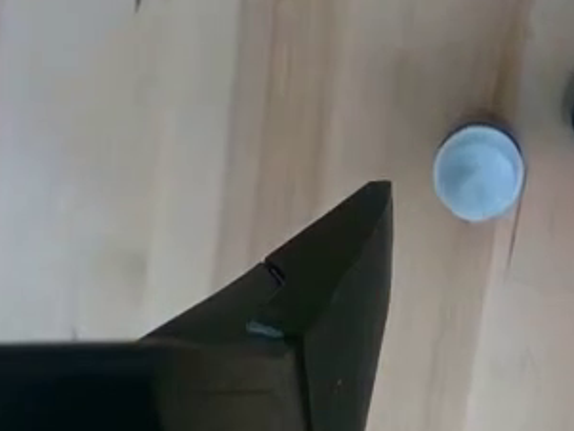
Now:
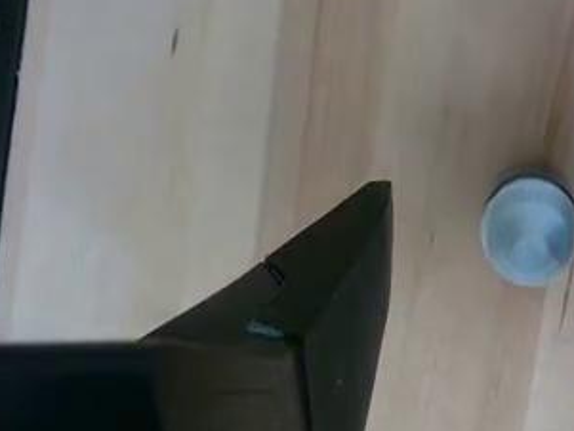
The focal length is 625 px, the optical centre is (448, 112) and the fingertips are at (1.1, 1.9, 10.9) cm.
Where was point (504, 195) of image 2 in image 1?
[454, 142]
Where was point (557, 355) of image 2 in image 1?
[507, 289]
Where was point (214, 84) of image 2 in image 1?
[178, 41]
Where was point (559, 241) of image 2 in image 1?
[505, 182]
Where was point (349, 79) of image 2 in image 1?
[310, 36]
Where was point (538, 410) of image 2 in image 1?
[488, 340]
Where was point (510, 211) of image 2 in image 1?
[460, 156]
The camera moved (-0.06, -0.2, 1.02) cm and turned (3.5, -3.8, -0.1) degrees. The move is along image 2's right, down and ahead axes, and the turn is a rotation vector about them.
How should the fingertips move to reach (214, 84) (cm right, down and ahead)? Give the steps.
Same point in image 1: (178, 41)
Lens distortion: small
With the camera's turn undone = (178, 41) rotated by (-3.5, 3.8, 0.1) degrees = (227, 80)
Shift in x = 227 - 214 = 13 px
Pixels from centre = 227 - 448 = -221 px
Depth = (focal length * move right - pixels from centre * move ahead) / shift = (625 * (-0.06) - (-221) * 1.02) / 13 = (-37.5 - (-225.42)) / 13 = 187.92 / 13 = 14.5 cm
Right of the camera = (x - centre x) * depth / focal length = (214 - 448) * 14.5 / 625 = -5.4 cm
Down from the camera = (y - centre y) * depth / focal length = (84 - 112) * 14.5 / 625 = -0.6 cm
Offset = (right, down, depth) - fingertips = (-5.4, -0.6, 14.5) - (1.1, 1.9, 10.9) = (-6.5, -2.5, 3.6) cm
If I closed now, would that point be between the fingertips? no
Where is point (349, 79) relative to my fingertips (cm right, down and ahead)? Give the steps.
Same point in image 1: (310, 36)
Lens distortion: small
With the camera's turn undone = (310, 36) rotated by (-3.5, 3.8, 0.1) degrees = (354, 75)
Shift in x = 354 - 349 = 5 px, too small to triangulate
Depth by eye ≈ 14.7 cm
Right of the camera = (x - centre x) * depth / focal length = (349 - 448) * 14.7 / 625 = -2.3 cm
Down from the camera = (y - centre y) * depth / focal length = (79 - 112) * 14.7 / 625 = -0.8 cm
Offset = (right, down, depth) - fingertips = (-2.3, -0.8, 14.7) - (1.1, 1.9, 10.9) = (-3.4, -2.7, 3.8) cm
If I closed now, would that point be between the fingertips? no
